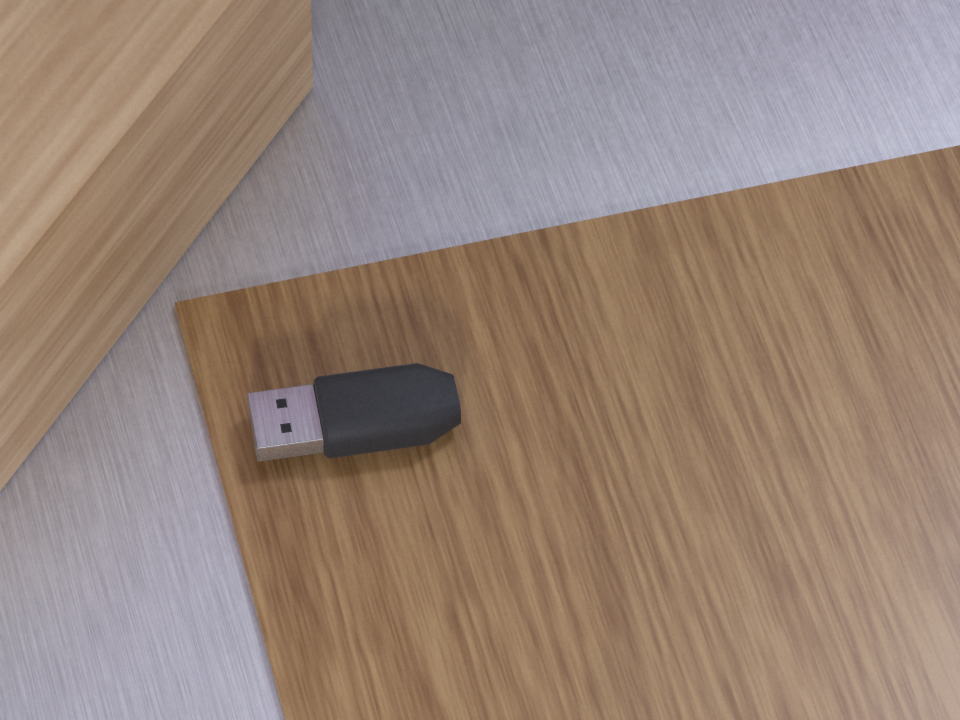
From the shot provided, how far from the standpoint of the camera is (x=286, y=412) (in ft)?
1.901

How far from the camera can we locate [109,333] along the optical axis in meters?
0.592

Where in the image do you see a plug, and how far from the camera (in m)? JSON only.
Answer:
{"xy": [355, 413], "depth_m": 0.577}

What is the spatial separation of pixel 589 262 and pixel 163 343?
0.080 meters

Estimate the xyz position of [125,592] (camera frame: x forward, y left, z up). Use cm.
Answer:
(56.7, 6.1, -4.0)

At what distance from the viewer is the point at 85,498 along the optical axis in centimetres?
57.8

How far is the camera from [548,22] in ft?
2.113

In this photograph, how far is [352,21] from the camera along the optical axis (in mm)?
643

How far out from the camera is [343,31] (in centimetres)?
64.1

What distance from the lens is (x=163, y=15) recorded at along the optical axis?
22.62 inches

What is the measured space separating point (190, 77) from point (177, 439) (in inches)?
2.53

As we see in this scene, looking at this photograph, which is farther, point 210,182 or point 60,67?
point 210,182

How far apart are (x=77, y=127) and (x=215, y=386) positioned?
0.190 feet

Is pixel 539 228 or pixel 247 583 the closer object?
pixel 247 583

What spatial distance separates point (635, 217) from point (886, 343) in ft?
0.174

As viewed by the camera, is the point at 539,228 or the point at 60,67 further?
the point at 539,228

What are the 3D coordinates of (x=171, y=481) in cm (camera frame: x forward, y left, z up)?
(58.1, 5.4, -2.1)

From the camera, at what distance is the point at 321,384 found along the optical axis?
1.903 ft
